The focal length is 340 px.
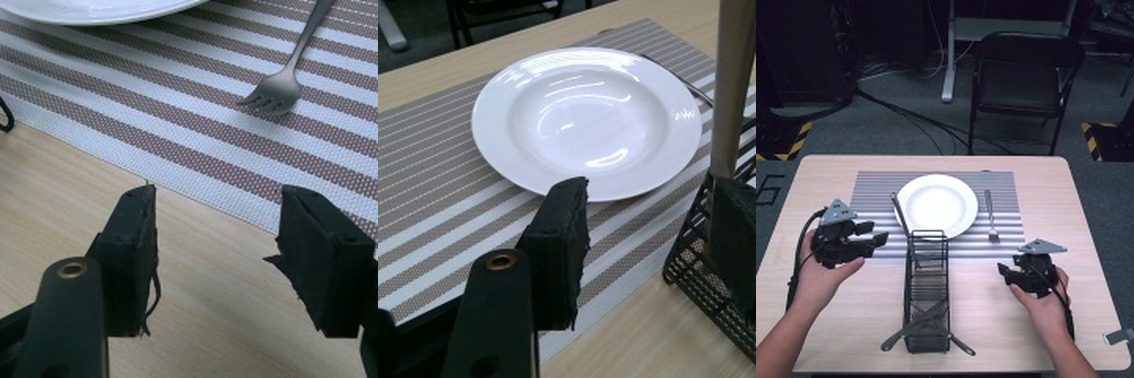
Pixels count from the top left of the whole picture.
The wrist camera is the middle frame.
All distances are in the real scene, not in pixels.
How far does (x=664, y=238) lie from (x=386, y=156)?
26.3cm

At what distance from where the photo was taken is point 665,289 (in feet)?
0.813

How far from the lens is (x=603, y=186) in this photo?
0.893ft

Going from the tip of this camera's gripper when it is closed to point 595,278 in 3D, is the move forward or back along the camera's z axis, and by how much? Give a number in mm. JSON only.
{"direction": "forward", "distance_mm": 148}

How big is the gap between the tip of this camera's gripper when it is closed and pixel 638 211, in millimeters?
185

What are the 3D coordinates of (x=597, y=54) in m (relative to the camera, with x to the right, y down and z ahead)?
(0.035, -0.149, 0.378)

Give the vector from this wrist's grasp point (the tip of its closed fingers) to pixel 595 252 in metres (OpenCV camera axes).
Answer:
(-0.004, 0.043, 0.161)

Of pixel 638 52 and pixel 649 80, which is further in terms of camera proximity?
pixel 638 52

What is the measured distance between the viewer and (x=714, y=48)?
1.457 ft

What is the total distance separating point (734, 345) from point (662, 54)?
35.9 centimetres

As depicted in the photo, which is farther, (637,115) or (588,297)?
(637,115)

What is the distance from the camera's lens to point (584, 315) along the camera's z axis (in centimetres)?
24.2

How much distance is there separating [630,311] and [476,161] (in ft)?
0.640

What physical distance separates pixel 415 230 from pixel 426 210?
0.020 m

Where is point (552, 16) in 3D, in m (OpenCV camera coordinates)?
(-0.067, -0.831, 1.675)

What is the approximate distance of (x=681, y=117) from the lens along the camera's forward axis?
1.043ft

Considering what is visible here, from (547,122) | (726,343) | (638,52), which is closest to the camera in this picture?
(726,343)

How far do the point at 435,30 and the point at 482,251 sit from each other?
1.667m

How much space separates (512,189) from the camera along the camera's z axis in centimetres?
31.3

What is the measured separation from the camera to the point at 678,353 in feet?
0.723

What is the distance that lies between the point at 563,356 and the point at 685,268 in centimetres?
10.3

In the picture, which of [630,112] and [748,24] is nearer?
[748,24]

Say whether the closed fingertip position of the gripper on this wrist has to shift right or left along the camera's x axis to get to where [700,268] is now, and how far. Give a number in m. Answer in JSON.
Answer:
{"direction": "right", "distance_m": 0.073}

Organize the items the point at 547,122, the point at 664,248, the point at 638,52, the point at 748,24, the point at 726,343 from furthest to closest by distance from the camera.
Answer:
the point at 638,52
the point at 547,122
the point at 664,248
the point at 726,343
the point at 748,24

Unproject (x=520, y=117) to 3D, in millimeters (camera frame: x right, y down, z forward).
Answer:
(-43, -69, 342)

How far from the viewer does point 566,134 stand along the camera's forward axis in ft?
1.116

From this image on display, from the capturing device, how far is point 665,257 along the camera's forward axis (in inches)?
10.40
